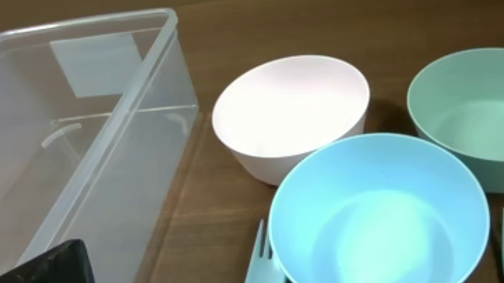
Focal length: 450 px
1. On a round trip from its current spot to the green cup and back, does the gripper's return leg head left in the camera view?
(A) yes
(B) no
A
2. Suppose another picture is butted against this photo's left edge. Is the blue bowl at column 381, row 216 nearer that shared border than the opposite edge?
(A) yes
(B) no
B
